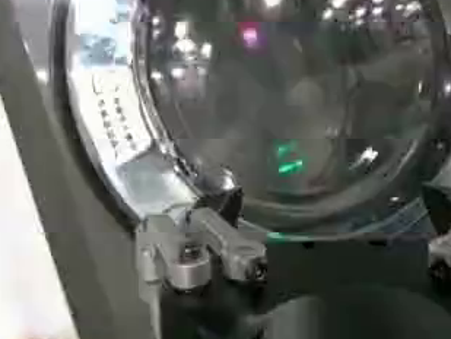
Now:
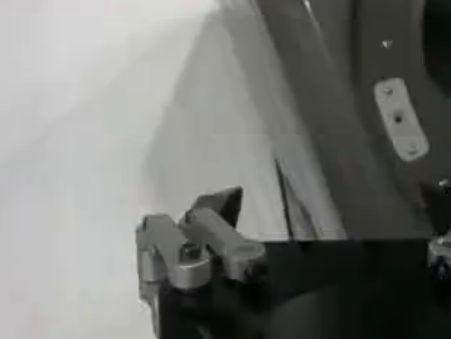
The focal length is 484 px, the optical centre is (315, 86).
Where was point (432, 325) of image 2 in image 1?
on the gripper
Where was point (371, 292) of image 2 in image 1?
on the gripper
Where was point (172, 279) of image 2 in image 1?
on the gripper
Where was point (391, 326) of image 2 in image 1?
on the gripper
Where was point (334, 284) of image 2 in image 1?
on the gripper
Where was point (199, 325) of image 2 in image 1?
on the gripper
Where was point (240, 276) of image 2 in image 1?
on the gripper
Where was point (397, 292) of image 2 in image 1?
on the gripper
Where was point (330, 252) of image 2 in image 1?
on the gripper
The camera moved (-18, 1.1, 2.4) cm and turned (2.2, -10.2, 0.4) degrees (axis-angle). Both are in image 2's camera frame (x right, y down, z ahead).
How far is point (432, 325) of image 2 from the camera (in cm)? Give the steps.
Same point in image 1: it moves with the camera, so can't triangulate
Depth ≈ 11.0 cm
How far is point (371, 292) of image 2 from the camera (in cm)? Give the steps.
Same point in image 1: it moves with the camera, so can't triangulate
Depth ≈ 12.1 cm
